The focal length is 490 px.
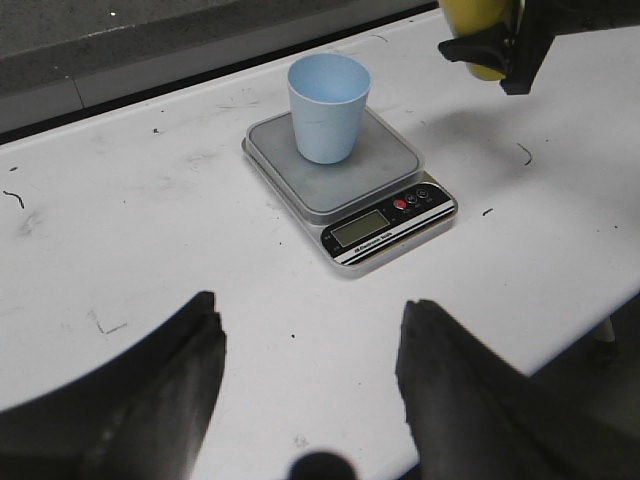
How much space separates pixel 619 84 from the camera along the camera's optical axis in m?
0.656

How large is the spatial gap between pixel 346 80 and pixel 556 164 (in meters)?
0.263

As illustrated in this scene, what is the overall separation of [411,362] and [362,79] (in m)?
0.367

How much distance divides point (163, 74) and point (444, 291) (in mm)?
412

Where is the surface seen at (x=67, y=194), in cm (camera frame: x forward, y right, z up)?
(49.1, -25.2, 2.3)

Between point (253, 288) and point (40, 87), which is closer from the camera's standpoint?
point (253, 288)

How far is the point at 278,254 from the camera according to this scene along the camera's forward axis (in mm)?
452

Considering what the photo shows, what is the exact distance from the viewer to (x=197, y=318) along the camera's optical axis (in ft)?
0.325

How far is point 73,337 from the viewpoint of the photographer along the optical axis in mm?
393

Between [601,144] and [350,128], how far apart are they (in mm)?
325

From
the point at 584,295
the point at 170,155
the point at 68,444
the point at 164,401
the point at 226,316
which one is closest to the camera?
the point at 68,444

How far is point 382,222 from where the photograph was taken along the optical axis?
0.453 meters

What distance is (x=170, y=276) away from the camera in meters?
0.433

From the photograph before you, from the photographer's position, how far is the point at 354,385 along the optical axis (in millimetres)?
375

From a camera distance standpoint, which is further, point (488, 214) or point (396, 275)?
point (488, 214)

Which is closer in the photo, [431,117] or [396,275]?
[396,275]

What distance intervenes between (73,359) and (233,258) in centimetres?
14.8

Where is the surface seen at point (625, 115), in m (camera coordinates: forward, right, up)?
(0.612, 0.377, 0.126)

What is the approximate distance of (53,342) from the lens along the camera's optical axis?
390 mm

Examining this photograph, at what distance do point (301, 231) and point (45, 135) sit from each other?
1.026 feet

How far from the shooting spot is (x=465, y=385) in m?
0.086

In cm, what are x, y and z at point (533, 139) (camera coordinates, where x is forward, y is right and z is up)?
(57.6, 24.8, 9.1)

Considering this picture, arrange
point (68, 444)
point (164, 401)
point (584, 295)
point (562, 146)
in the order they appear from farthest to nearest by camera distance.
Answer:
point (562, 146)
point (584, 295)
point (164, 401)
point (68, 444)
